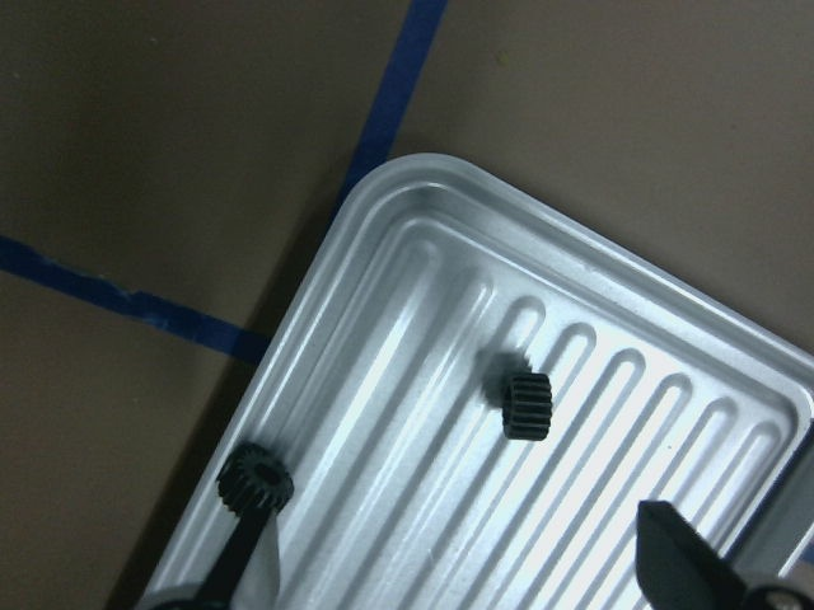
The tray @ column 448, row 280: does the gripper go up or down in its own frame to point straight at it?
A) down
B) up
B
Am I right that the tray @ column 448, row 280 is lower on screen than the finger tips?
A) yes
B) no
B
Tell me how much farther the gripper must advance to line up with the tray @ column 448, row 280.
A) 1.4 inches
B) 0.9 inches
A
